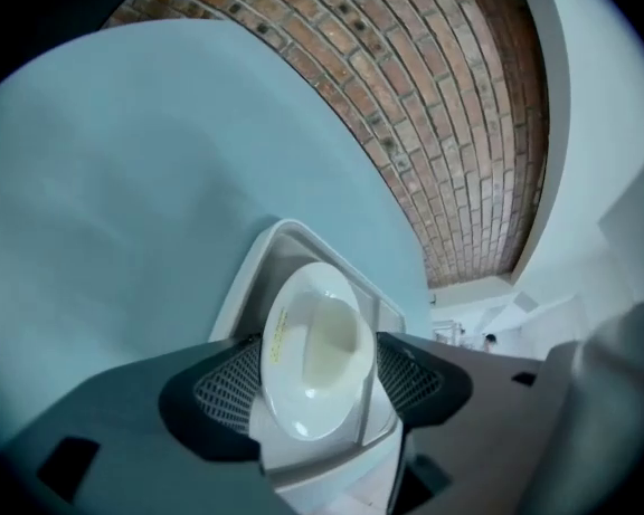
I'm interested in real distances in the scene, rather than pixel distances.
pixel (224, 145)–pixel (230, 181) distance: 0.05 metres
pixel (273, 211) / pixel (266, 278) distance: 0.08 metres
real distance pixel (291, 140) to pixel (275, 161): 0.07 metres
farther of pixel (291, 140) and pixel (273, 211): pixel (291, 140)
